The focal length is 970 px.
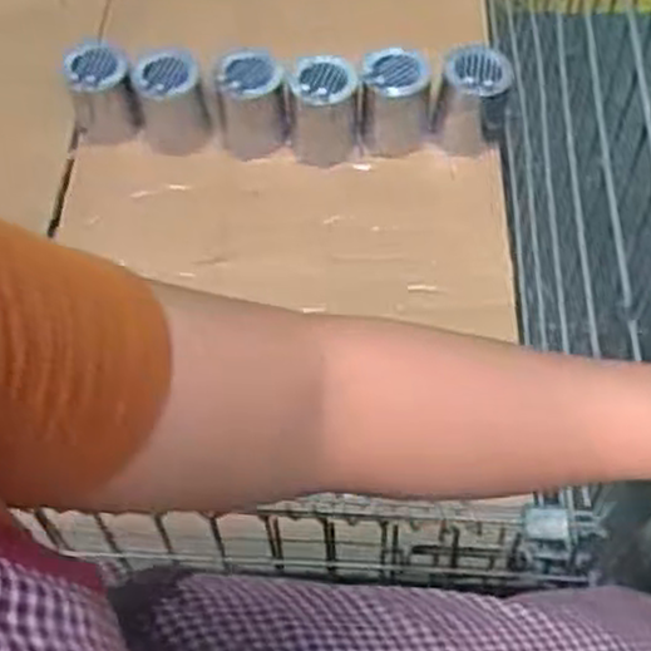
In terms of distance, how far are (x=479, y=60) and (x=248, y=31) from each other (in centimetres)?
38.9

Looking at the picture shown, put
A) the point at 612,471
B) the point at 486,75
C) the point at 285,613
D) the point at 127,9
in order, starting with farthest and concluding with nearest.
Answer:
the point at 127,9
the point at 486,75
the point at 285,613
the point at 612,471

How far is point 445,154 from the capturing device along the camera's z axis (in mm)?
1272

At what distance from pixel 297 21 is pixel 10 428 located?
121.5 cm

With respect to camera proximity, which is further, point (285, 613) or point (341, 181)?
point (341, 181)

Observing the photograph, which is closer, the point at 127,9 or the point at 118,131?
the point at 118,131

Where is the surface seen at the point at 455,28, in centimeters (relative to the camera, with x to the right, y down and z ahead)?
(19.0, -43.4, 140.0)

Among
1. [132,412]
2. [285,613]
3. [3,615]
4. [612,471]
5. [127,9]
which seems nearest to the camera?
[3,615]

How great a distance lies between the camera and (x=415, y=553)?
855mm

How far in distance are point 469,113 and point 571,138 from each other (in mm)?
328

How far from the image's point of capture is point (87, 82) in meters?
1.190

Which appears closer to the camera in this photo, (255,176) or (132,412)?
(132,412)

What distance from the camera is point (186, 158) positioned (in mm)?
1285

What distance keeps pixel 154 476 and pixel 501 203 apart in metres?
0.944

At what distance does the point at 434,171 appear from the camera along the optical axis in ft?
4.168

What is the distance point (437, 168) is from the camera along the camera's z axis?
50.03 inches

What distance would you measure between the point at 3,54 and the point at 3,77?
3.0 cm

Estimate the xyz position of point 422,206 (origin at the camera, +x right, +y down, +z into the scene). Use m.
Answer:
(0.125, -0.155, 1.254)

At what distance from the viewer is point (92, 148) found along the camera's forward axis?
129.3cm

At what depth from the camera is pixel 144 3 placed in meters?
1.462

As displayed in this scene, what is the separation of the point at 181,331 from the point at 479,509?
482 millimetres

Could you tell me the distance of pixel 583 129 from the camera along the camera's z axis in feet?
2.864

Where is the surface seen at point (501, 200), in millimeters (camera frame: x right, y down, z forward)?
(226, -162, 1247)
